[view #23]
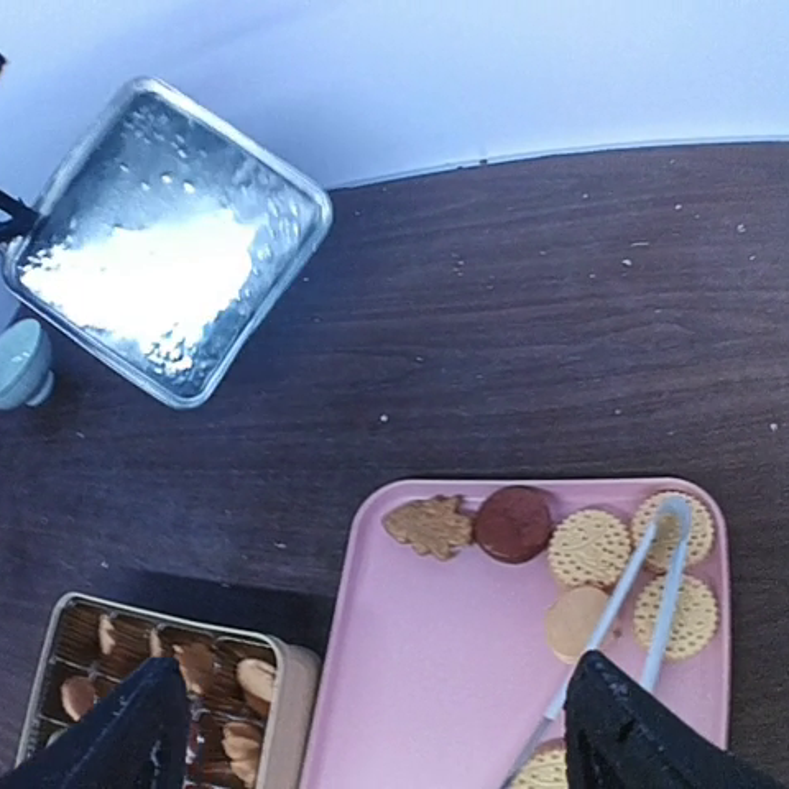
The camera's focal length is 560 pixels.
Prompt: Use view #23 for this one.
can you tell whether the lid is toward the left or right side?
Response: left

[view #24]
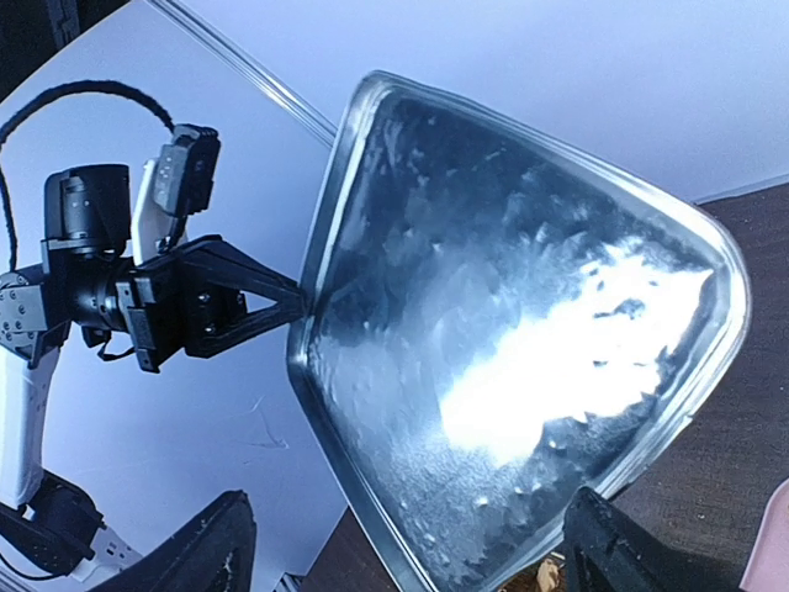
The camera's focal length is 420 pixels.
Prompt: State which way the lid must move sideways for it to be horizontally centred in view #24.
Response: left

